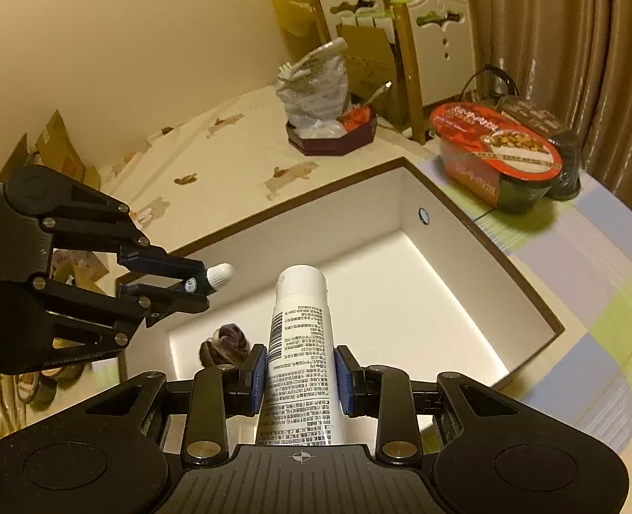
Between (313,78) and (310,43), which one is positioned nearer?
(313,78)

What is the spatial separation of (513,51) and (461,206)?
124.5cm

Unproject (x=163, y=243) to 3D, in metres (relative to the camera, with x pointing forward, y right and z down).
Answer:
(0.864, -0.422, -0.043)

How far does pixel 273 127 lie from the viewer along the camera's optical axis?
1148 millimetres

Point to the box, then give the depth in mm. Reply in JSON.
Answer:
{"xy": [495, 250], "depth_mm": 244}

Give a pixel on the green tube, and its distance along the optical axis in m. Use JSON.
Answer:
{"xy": [213, 277], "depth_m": 0.198}

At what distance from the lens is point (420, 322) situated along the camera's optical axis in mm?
326

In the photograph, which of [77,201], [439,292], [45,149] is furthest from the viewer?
[45,149]

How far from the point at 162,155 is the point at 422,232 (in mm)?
1194

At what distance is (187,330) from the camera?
14.33 inches

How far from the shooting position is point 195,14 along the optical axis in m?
1.067

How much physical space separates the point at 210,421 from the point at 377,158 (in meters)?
0.930

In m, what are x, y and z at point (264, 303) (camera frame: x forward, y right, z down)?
(0.370, -0.057, 0.052)

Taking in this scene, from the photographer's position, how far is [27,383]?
555 mm

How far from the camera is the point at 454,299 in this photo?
0.335 meters

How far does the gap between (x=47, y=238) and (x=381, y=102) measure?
1105 millimetres

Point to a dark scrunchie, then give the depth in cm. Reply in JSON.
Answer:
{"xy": [226, 341], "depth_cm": 31.0}

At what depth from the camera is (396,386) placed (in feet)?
0.273

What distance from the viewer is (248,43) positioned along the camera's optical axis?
1.272m

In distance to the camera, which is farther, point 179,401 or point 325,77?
point 325,77
